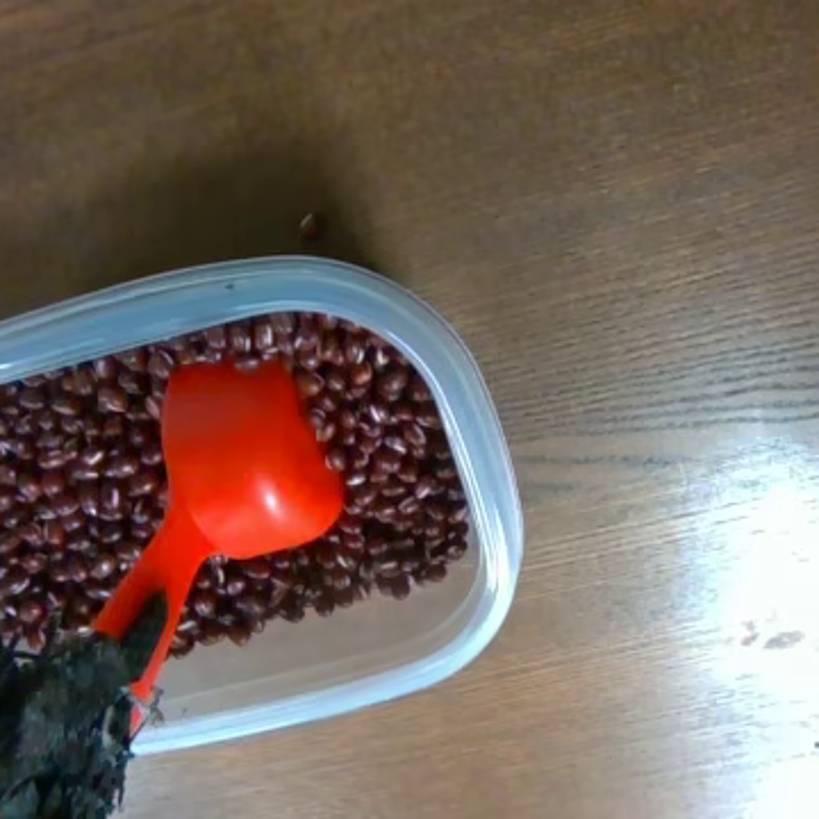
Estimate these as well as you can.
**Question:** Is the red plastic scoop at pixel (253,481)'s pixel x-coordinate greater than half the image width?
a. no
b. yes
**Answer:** a

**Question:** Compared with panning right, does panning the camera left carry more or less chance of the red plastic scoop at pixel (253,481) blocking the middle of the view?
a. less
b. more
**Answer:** b

